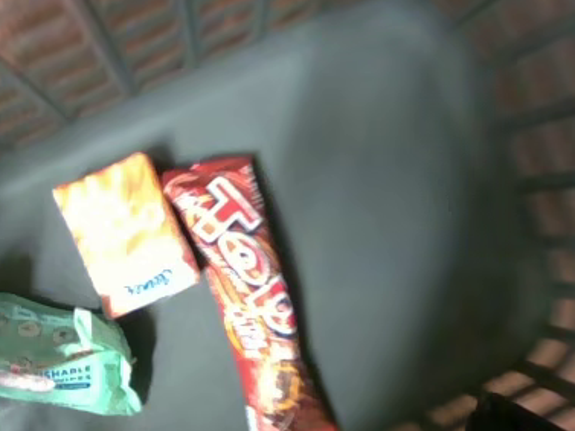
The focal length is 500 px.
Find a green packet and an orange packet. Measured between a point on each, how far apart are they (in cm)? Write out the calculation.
Green packet: at (16, 349), depth ~ 25.6 cm
Orange packet: at (138, 258), depth ~ 25.6 cm
Offset in the image plane ~ 8.0 cm
Depth offset = 25.6 - 25.6 = 0.0 cm
Straight-line distance = sqrt(offset in the image plane**2 + depth offset**2) = sqrt(8.0**2 + 0.0**2) = 8.0 cm
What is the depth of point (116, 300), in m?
0.258
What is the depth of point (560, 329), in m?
0.277
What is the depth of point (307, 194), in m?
0.284
